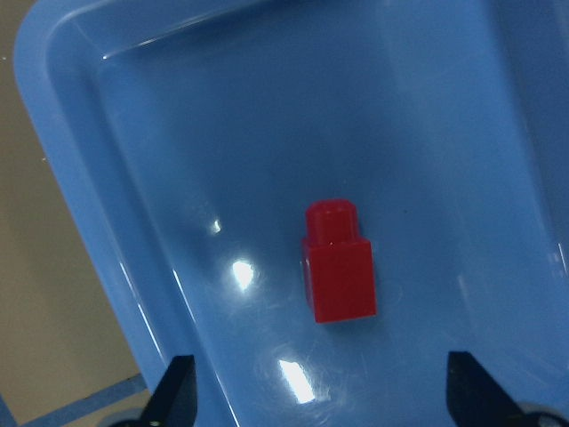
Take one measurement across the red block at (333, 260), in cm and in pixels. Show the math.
Physical size: about 3.3 cm
Edges: (304, 263), (371, 257)
Size in the image = sqrt((371 - 304)^2 + (263 - 257)^2) = 67 px
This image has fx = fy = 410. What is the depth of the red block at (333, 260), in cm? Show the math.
Depth = focal length * physical size / size in the image = 410 * 3.3 / 67 = 20.2 cm
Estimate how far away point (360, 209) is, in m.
0.23
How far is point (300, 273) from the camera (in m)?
0.23
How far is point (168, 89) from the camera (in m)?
0.21
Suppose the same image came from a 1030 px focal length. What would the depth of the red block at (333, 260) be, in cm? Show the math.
Depth = focal length * physical size / size in the image = 1030 * 3.3 / 67 = 50.7 cm
